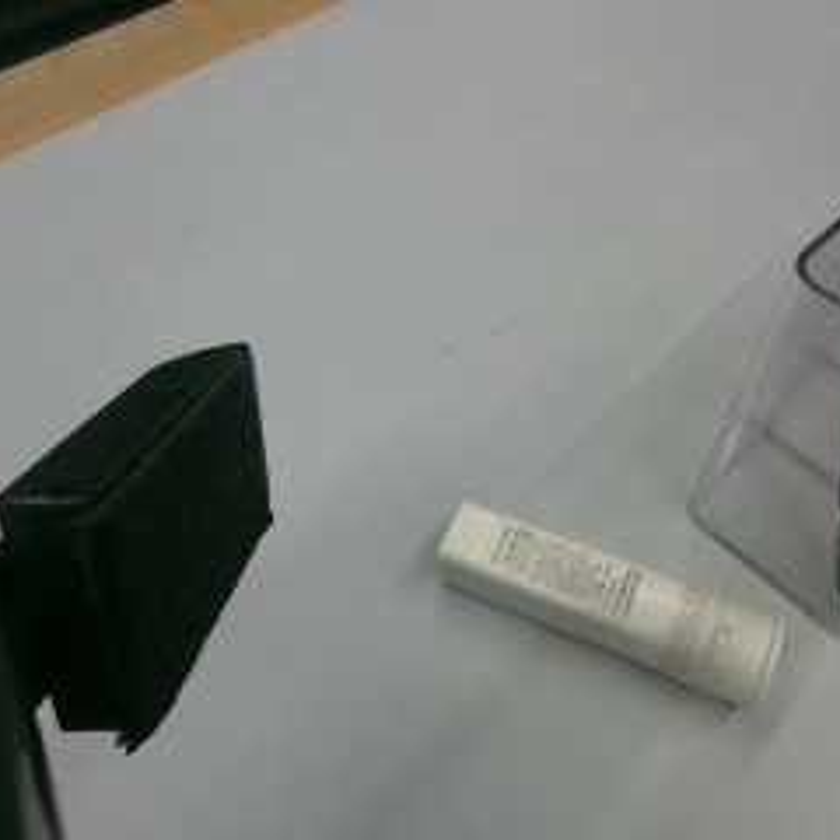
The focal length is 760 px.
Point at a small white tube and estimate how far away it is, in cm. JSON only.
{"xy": [593, 596], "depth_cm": 19.2}
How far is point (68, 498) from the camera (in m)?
0.066
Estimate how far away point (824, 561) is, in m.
0.219
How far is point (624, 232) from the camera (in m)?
0.300
